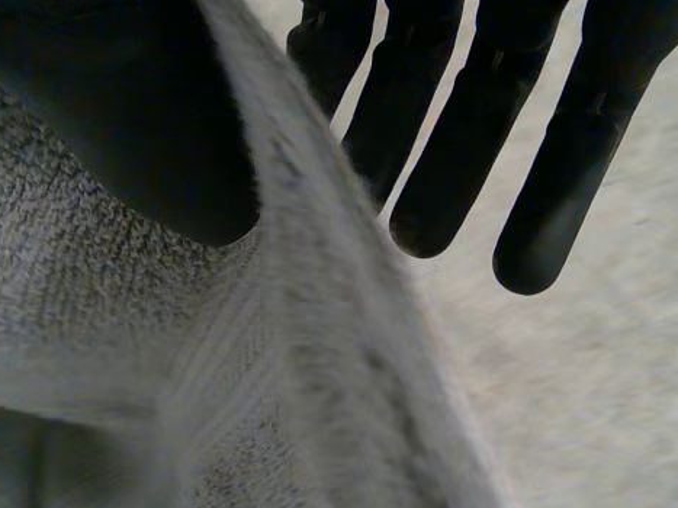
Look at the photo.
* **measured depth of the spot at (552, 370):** 0.604 metres
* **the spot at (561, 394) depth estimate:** 0.602 metres
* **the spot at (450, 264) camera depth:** 0.638 metres
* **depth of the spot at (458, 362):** 0.639 metres
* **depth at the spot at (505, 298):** 0.618 metres
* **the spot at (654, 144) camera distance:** 0.563 metres
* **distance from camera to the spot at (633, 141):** 0.569 metres
